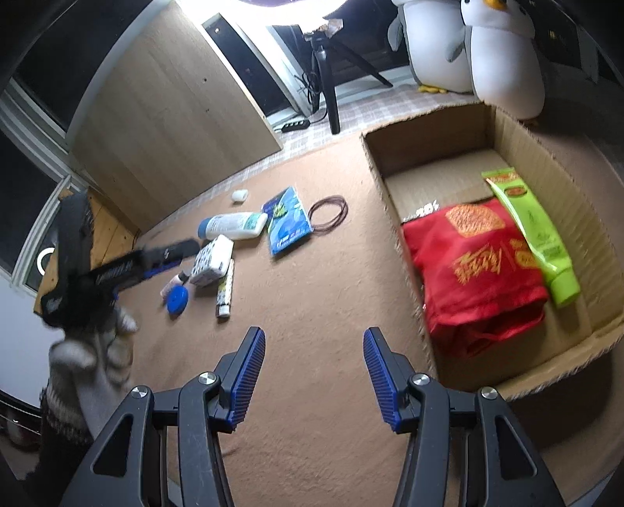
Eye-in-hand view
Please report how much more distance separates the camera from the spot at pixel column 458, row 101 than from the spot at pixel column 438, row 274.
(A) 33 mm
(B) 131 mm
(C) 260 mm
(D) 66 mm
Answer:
B
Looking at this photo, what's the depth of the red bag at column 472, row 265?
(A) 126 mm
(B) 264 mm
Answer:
A
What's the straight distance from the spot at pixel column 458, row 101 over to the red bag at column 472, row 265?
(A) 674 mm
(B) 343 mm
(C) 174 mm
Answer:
B
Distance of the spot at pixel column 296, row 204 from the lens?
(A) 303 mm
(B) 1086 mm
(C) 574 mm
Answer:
A
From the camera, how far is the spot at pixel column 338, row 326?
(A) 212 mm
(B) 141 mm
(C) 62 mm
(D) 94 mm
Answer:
A
